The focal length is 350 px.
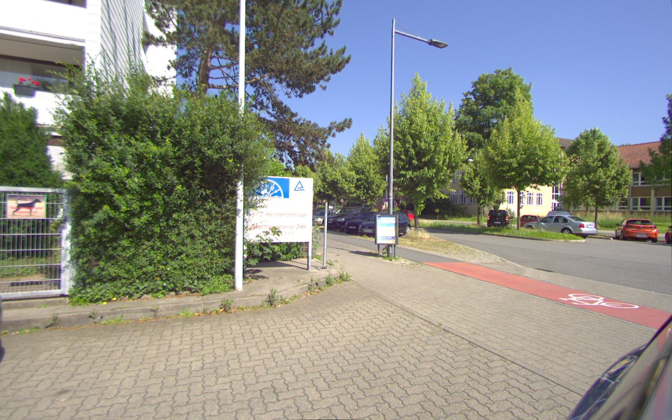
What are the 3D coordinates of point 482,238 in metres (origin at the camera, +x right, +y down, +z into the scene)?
(8.68, 1.81, 19.93)

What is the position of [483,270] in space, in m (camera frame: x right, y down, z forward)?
(4.10, 1.66, 9.37)

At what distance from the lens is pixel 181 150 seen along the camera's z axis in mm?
4804

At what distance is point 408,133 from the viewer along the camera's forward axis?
1744 cm

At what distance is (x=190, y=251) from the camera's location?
5254mm

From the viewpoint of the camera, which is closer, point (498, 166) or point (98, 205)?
point (98, 205)

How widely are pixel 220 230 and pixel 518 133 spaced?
71.6 feet

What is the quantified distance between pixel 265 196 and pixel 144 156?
2708 millimetres

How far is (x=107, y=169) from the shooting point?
4.42 metres

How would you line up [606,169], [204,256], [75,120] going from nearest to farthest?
[75,120], [204,256], [606,169]

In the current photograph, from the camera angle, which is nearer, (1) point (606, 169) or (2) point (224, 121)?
(2) point (224, 121)

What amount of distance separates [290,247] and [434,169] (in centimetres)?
1084

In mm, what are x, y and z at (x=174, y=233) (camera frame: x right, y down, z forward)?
(-2295, 385, 5065)

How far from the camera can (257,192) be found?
22.6ft

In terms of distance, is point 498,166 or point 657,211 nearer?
point 498,166

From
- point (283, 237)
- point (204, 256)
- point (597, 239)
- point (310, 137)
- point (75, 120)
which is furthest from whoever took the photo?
point (597, 239)

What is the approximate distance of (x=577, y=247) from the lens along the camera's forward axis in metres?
15.9

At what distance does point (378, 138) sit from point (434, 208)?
38631 millimetres

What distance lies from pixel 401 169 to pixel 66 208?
49.8 ft

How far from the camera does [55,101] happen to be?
4.57 m

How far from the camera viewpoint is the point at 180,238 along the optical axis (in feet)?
17.0

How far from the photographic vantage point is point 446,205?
174 feet

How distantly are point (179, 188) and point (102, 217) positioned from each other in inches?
39.1
